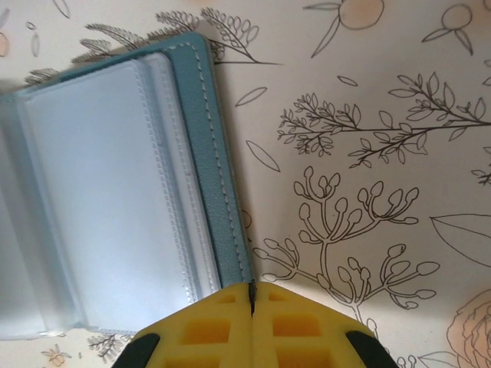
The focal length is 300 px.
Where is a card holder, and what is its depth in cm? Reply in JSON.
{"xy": [108, 230], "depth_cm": 10.9}
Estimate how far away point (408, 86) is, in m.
0.079
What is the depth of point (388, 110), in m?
0.081
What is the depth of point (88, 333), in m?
0.138
